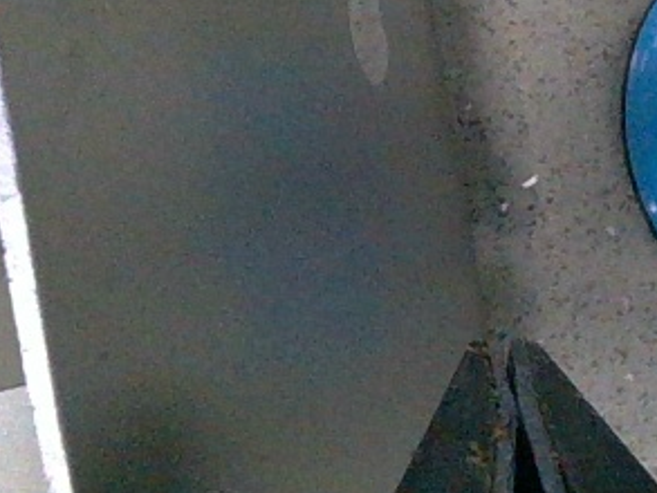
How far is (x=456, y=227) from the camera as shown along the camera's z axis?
0.260 m

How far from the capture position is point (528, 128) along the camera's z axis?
0.287 metres

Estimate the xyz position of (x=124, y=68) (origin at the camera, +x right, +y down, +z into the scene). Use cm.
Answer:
(-2.1, -1.8, 9.1)

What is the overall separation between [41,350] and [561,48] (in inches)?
9.79

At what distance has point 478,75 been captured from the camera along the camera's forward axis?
281mm

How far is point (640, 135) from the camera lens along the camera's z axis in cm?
28.9

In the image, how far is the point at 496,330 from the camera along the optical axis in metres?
0.283

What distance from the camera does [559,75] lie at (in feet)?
0.951

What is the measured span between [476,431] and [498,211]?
207mm

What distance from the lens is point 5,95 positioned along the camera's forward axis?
2.96 inches

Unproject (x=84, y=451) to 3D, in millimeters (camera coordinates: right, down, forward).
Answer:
(-20, 17, 78)

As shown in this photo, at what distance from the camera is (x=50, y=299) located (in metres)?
0.077

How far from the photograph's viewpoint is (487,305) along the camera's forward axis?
278mm

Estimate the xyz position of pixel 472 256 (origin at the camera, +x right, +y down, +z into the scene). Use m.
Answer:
(0.044, 0.003, 0.270)
